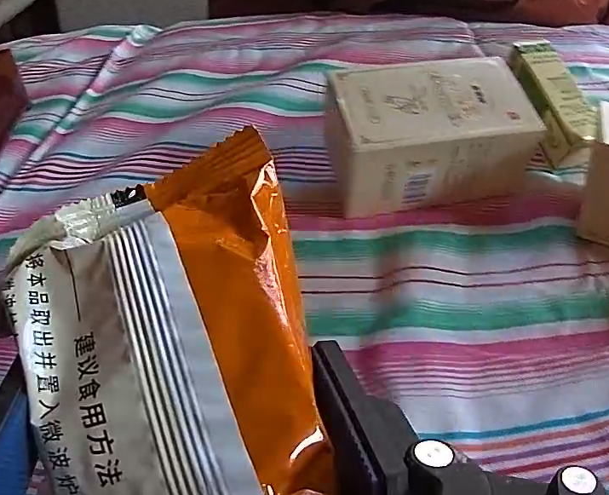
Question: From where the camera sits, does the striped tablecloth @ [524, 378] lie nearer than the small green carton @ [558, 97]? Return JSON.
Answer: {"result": true}

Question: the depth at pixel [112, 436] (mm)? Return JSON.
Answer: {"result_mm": 82}

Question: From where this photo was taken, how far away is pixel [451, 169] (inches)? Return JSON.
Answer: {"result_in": 9.2}

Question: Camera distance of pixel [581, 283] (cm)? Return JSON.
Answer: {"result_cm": 21.2}

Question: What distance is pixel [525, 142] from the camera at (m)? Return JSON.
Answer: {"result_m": 0.229}

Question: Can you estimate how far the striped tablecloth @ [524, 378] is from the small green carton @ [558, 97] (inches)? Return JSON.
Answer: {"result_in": 6.3}

